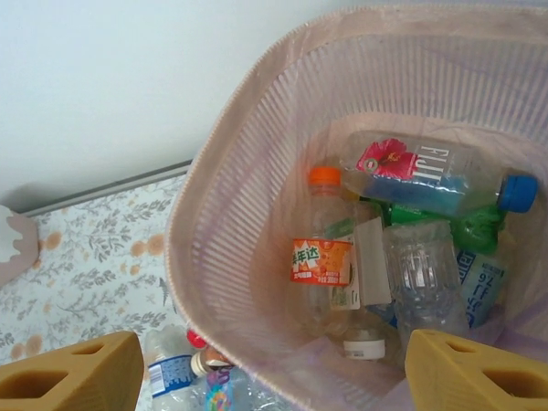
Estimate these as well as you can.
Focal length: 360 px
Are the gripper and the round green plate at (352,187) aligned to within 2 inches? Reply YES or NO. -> This image doesn't seem to have a round green plate in it.
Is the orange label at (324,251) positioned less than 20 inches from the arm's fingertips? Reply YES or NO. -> YES
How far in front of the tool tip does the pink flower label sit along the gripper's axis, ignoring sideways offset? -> 8.9 inches
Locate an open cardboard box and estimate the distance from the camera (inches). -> I can't answer that: there isn't an open cardboard box in the photo.
